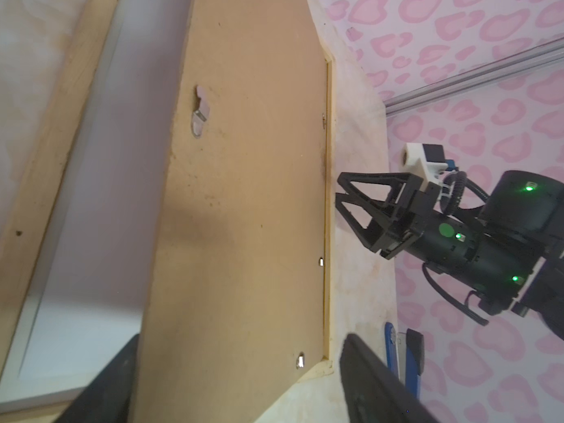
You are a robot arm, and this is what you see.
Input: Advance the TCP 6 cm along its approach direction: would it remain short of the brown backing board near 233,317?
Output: no
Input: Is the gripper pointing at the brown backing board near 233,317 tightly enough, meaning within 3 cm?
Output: yes
